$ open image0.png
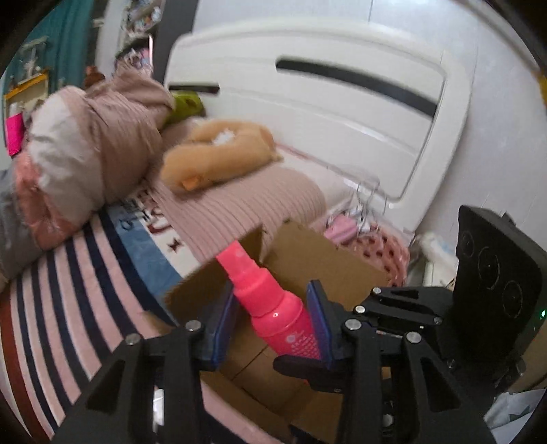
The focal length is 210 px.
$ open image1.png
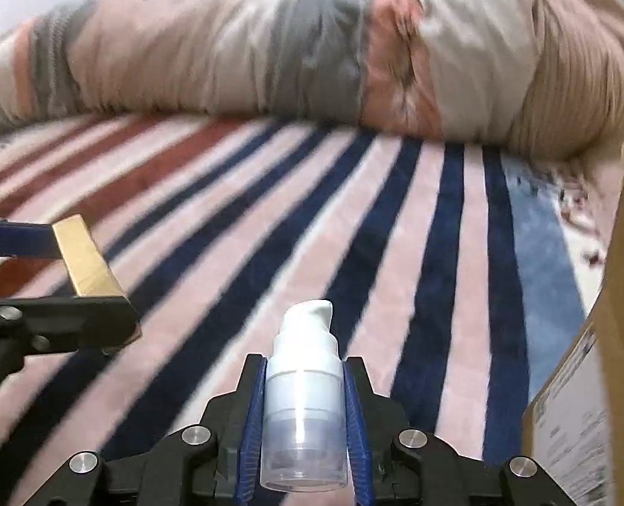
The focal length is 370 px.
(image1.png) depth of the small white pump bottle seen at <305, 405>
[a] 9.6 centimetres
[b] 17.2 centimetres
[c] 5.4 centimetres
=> [a]
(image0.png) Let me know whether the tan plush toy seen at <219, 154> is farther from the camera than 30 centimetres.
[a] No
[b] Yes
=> [b]
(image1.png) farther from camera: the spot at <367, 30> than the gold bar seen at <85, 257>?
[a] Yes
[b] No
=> [a]
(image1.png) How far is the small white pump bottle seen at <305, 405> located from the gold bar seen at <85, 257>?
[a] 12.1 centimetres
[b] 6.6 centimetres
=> [a]
